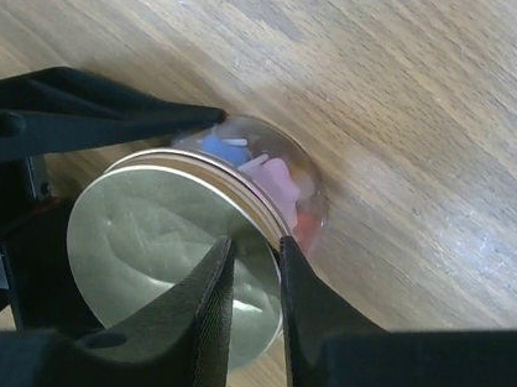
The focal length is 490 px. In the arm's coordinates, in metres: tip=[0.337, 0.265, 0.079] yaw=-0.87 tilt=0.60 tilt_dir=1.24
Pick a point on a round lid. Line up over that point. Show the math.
Round lid: at (144, 223)
Where the gripper would land: (255, 246)
Error right in the picture: about -0.038 m
Error up in the picture: about 0.003 m
Picture right, in the arm's axes = (cos(yaw), sin(yaw)) = (cos(-0.87), sin(-0.87)) = (0.645, -0.764)
Picture up, in the arm's axes = (-sin(yaw), cos(yaw)) = (0.764, 0.645)
Move = error right * picture right + error up * picture up = -0.038 * (0.645, -0.764) + 0.003 * (0.764, 0.645) = (-0.022, 0.031) m
Goal = tip + move = (0.337, 0.265) + (-0.022, 0.031) = (0.315, 0.296) m
Distance to move = sqrt((-0.022)^2 + 0.031^2) = 0.038 m
Lined up already (within 0.02 m)? 0.038 >= 0.02, so no
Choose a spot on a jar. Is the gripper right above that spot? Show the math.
Jar: at (238, 179)
Where the gripper would land: (255, 246)
Error right in the picture: about -0.009 m
Error up in the picture: about 0.017 m
Picture right, in the arm's axes = (cos(yaw), sin(yaw)) = (cos(-0.87), sin(-0.87)) = (0.645, -0.764)
Picture up, in the arm's axes = (-sin(yaw), cos(yaw)) = (0.764, 0.645)
Move = error right * picture right + error up * picture up = -0.009 * (0.645, -0.764) + 0.017 * (0.764, 0.645) = (0.007, 0.018) m
Goal = tip + move = (0.337, 0.265) + (0.007, 0.018) = (0.344, 0.283) m
Distance to move = sqrt(0.007^2 + 0.018^2) = 0.019 m
Lined up (within 0.02 m)? 0.019 < 0.02, so yes
